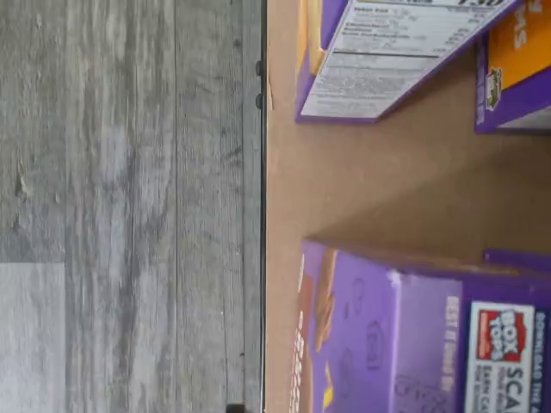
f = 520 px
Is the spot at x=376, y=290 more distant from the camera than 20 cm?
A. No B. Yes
A. No
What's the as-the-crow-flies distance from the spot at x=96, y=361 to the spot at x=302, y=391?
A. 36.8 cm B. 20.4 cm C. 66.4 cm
B. 20.4 cm
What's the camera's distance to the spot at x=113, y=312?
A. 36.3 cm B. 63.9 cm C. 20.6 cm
A. 36.3 cm
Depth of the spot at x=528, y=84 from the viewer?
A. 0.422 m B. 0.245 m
B. 0.245 m
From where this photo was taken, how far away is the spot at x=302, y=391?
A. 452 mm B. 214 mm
B. 214 mm
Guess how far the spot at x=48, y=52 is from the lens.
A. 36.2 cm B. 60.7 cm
A. 36.2 cm
